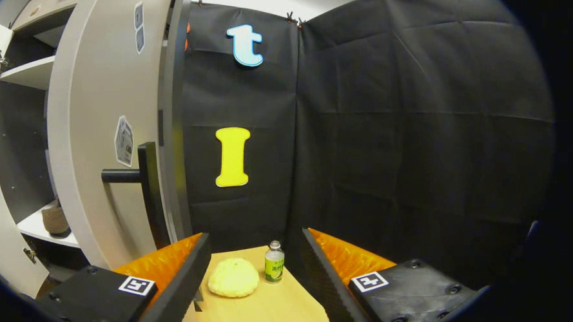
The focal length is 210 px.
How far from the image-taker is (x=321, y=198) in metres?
1.040

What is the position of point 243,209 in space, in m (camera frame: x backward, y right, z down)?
(-1.085, -0.224, 0.306)

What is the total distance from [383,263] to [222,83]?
3.252 feet

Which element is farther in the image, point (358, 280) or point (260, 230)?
point (260, 230)

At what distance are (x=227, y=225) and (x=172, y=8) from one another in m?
1.100

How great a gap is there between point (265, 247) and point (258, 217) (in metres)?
0.248

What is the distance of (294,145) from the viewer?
1170 mm

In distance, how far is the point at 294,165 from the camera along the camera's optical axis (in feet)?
3.864

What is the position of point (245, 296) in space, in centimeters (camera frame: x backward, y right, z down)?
(-57.9, -11.5, 55.6)

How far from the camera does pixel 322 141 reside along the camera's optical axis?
1.009m

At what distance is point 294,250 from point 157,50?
1337mm

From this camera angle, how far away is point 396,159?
0.697 metres

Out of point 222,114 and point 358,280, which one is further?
point 222,114

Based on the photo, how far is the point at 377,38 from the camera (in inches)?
25.26

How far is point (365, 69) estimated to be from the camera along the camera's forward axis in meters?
0.737

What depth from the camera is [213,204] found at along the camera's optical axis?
3.240 feet

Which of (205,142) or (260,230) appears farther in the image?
(260,230)
